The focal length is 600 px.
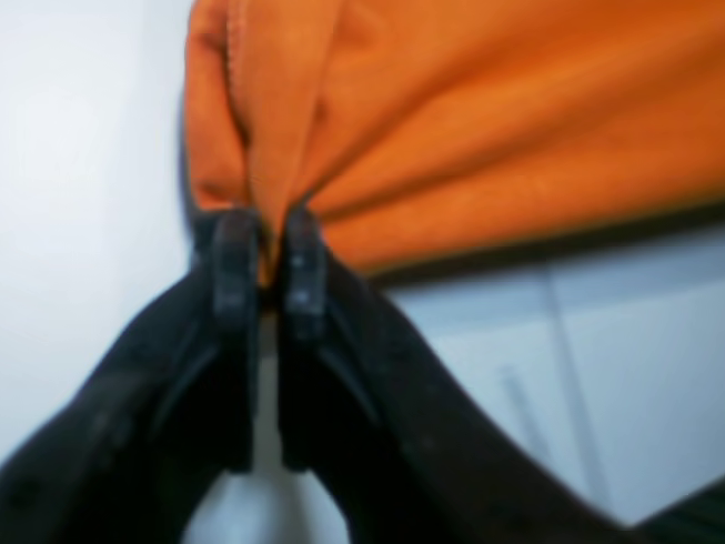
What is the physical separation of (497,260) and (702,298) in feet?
0.23

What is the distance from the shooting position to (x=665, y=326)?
187mm

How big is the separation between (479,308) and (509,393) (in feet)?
0.08

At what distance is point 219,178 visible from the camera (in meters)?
0.12

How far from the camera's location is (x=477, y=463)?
0.214 ft

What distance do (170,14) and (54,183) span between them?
4.8 centimetres

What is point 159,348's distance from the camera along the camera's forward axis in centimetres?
8.0

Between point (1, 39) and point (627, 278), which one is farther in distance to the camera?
point (627, 278)

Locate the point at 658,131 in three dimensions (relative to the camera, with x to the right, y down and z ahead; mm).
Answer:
(76, -36, 171)

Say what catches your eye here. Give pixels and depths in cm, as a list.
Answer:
- t-shirt (550, 58): 16.3 cm

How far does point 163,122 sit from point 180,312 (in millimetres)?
65

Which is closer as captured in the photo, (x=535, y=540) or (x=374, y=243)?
(x=535, y=540)

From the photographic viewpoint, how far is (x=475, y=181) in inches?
5.86

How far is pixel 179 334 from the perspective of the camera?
0.08 m

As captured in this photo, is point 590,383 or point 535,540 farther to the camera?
point 590,383

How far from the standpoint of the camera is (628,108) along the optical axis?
0.551ft

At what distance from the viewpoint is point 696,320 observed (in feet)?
0.63

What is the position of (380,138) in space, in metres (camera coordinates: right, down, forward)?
(0.003, -0.030, 0.139)
